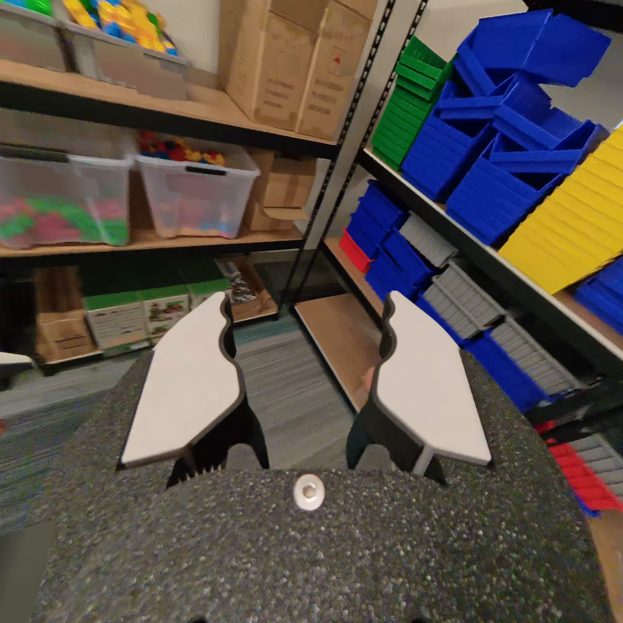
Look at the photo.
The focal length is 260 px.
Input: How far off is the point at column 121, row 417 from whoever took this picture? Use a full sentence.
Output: The point at column 121, row 417 sits 6.6 cm from the camera.
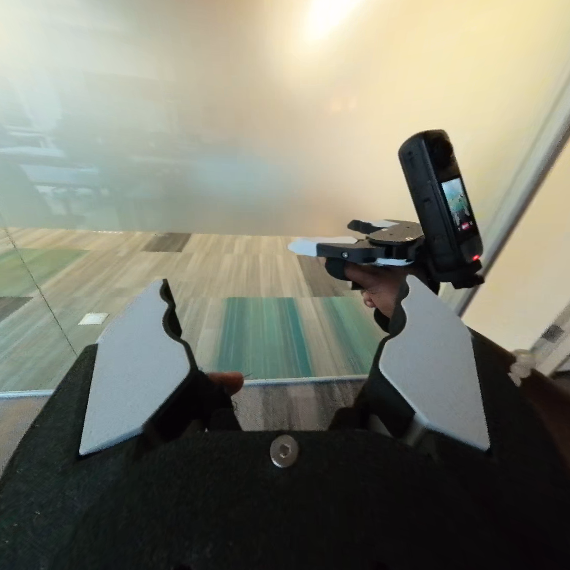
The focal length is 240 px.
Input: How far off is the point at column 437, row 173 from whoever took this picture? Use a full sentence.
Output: The point at column 437, row 173 sits 17.8 cm from the camera.
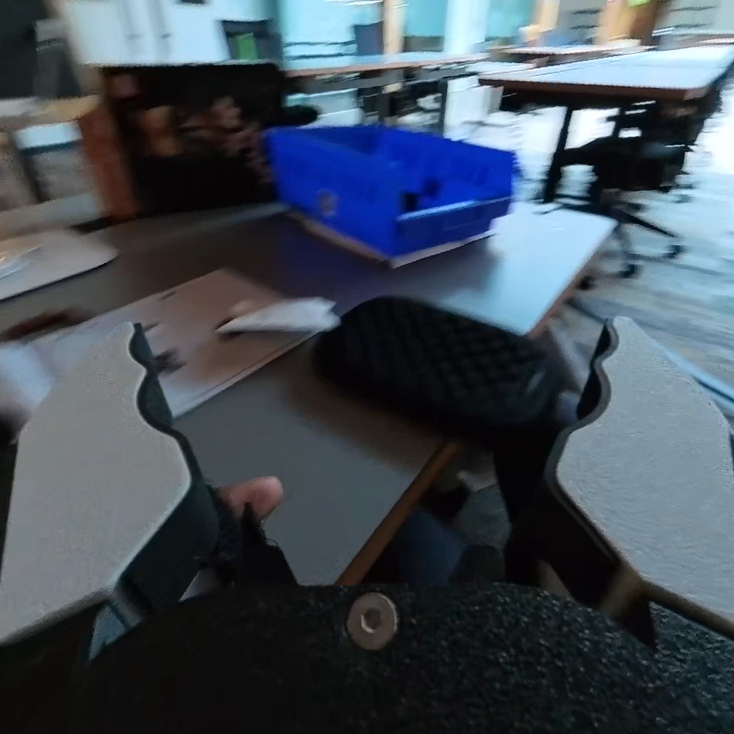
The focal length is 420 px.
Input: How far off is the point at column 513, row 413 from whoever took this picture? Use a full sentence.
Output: The point at column 513, row 413 sits 27.2 cm from the camera.
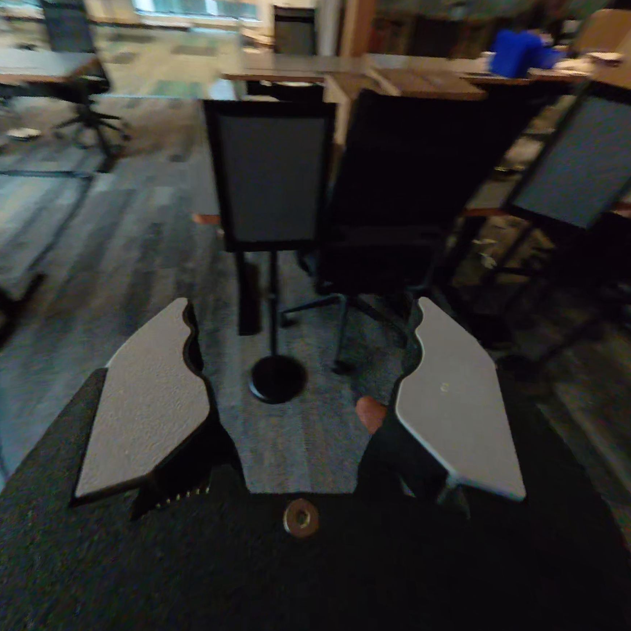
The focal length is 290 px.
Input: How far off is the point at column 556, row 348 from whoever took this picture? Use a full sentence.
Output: The point at column 556, row 348 sits 130.6 cm from the camera.
